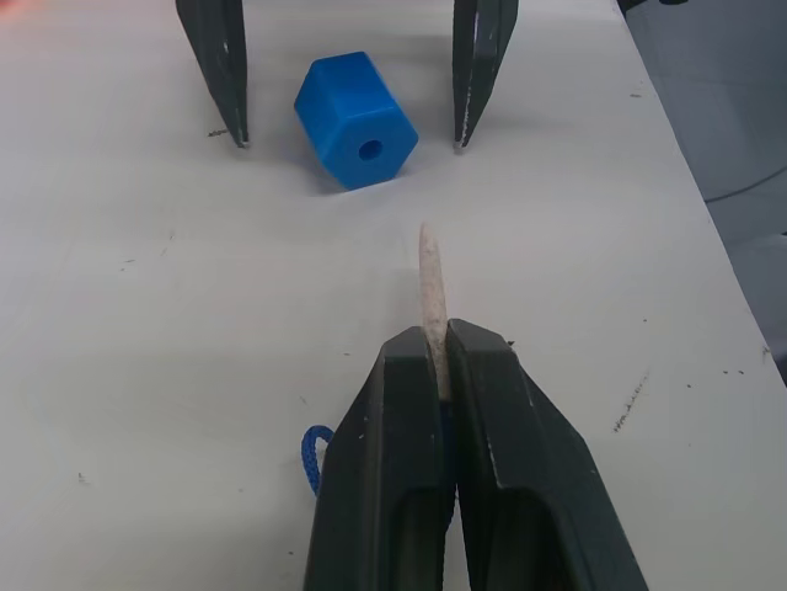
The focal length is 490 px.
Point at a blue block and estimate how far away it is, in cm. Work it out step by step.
Pixel: (362, 136)
Edges: (314, 61), (389, 179)
Apparent span = √((389 - 314)² + (179 - 61)²) = 140 px
Physical span ≈ 4.1 cm
Depth = focal length · physical span / apparent span = 490 · 4.1 / 140 = 14.3 cm
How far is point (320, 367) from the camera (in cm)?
12.1
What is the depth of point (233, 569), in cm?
9.7
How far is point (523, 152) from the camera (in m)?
0.17
